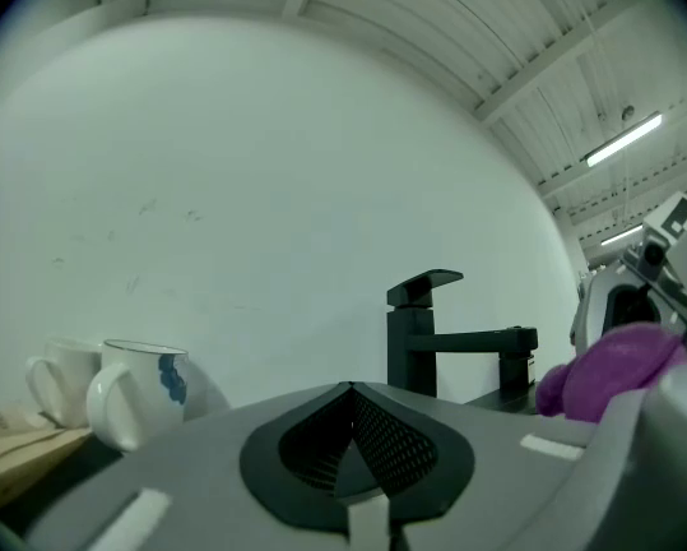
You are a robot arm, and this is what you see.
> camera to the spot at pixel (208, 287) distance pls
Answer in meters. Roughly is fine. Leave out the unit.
0.19
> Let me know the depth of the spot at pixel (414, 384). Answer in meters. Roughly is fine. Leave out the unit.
0.17
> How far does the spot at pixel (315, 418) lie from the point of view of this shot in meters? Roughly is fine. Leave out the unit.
0.07
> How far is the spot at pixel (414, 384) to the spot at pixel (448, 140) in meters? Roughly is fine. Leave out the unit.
0.76
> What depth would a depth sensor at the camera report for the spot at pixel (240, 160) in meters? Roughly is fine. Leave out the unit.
0.25
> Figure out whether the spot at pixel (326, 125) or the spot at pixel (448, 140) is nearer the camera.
spot at pixel (326, 125)
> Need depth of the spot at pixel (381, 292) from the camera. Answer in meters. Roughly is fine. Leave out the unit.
0.27
